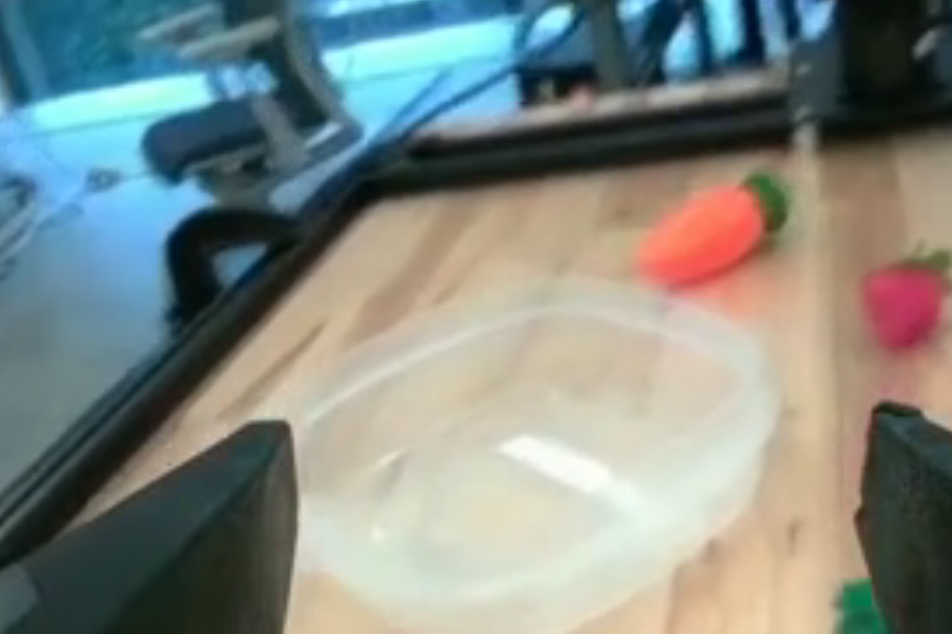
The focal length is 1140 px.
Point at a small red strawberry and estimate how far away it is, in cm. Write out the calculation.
Location: (908, 288)
Opposite edges: (868, 321), (950, 281)
Apparent size = sqrt((950 - 868)^2 + (321 - 281)^2) = 91 px
True size ≈ 3.6 cm
Depth = focal length * true size / apparent size = 1140 * 3.6 / 91 = 45.1 cm
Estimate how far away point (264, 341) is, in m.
0.637
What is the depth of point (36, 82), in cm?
517.0
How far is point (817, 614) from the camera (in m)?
0.336
